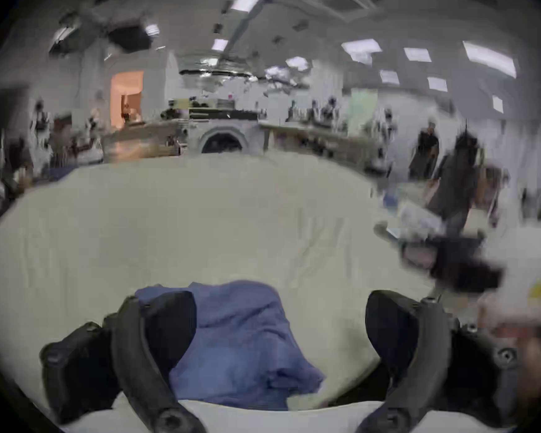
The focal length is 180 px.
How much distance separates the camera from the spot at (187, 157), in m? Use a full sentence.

The depth at the spot at (187, 157) is 0.878 m.

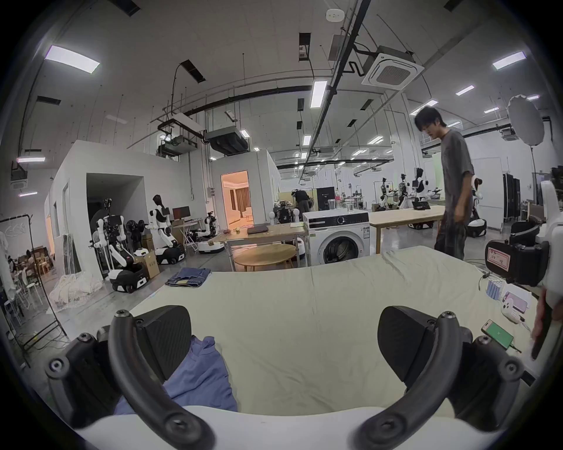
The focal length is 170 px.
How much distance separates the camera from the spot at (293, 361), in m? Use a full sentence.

The depth at the spot at (293, 361) is 0.384 m.

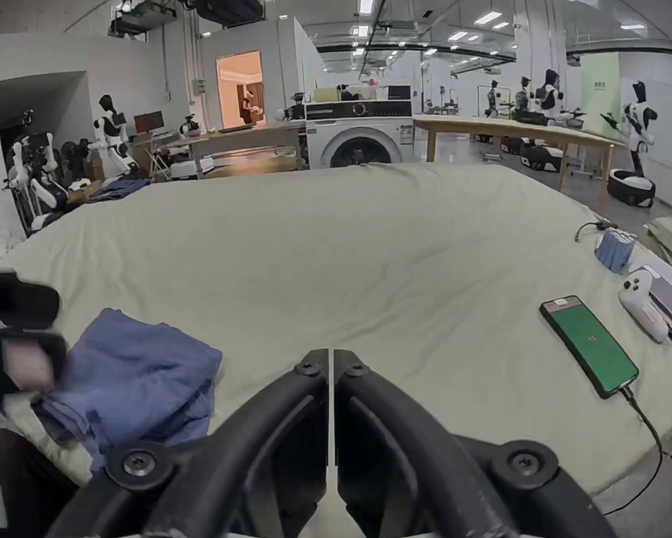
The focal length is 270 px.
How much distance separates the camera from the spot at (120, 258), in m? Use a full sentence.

The depth at the spot at (120, 258) is 0.484 m.

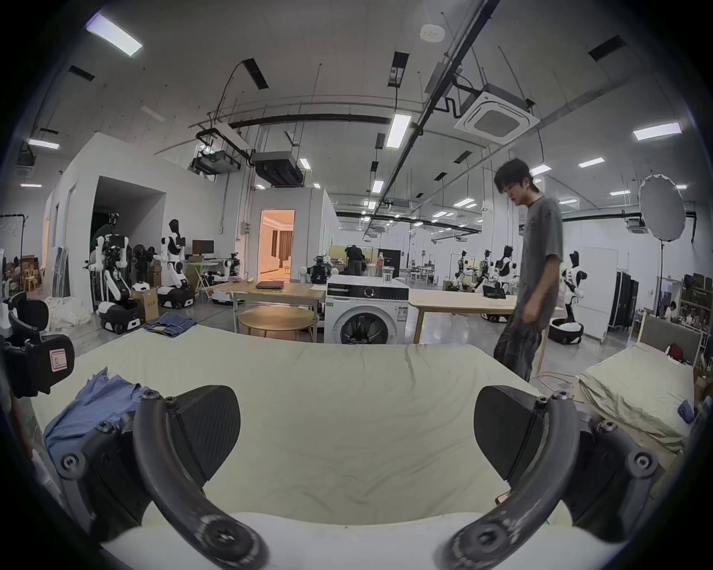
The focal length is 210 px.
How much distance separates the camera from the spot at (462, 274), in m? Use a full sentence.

The depth at the spot at (462, 274) is 6.000 m.

